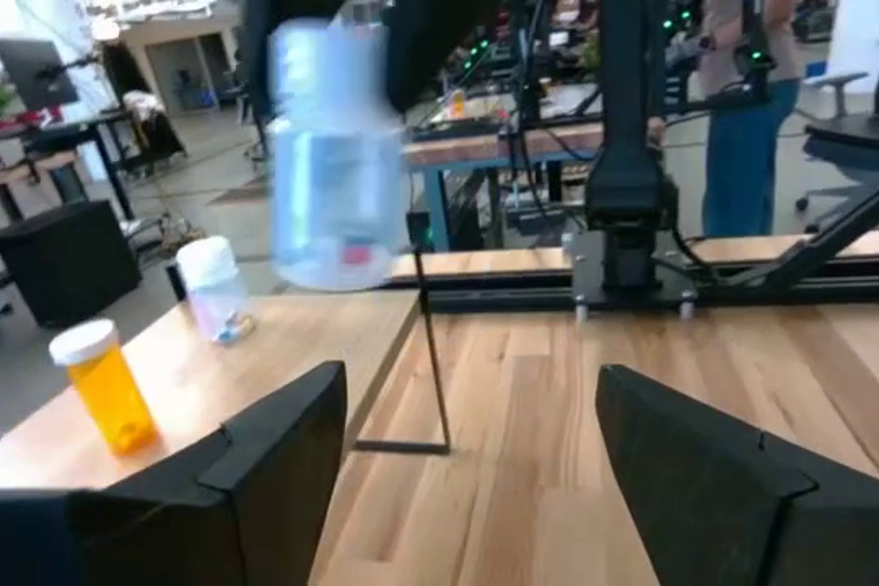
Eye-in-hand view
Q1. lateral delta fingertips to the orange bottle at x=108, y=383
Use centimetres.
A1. Looks like 15.9 cm to the left.

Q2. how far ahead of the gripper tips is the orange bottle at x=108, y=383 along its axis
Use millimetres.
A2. Roughly 114 mm ahead of the tips.

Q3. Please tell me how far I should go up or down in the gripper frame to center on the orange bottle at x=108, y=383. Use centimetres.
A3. It's 6.3 cm down.

